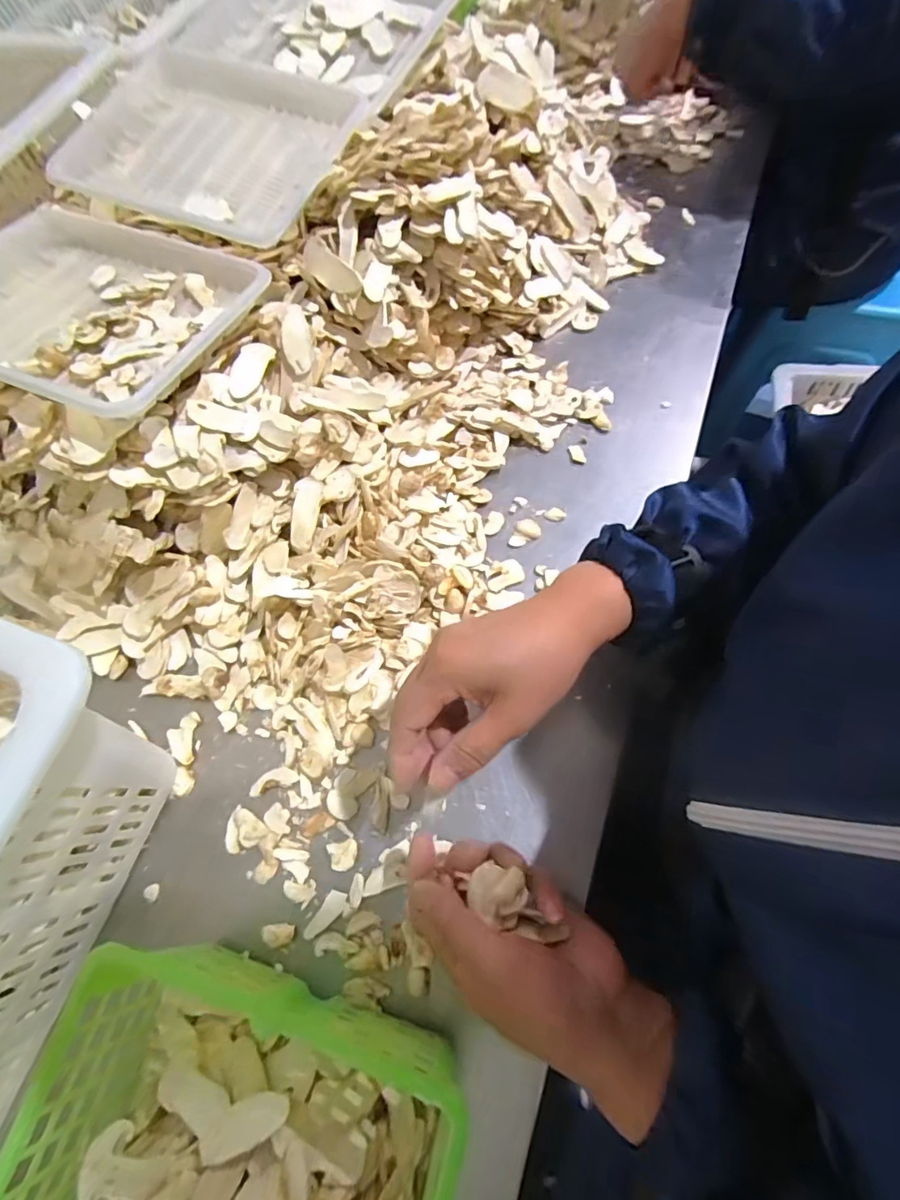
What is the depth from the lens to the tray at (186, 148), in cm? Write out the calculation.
Edges: (47, 173), (365, 114)
Physical size parallel to the image plane ≈ 31.6 cm
Apparent size = √((365 − 47)² + (173 − 114)²) = 323 px
Focal length ≈ 510 px
Distance from the camera = focal length × physical size / apparent size = 510 × 31.6 / 323 = 49.9 cm
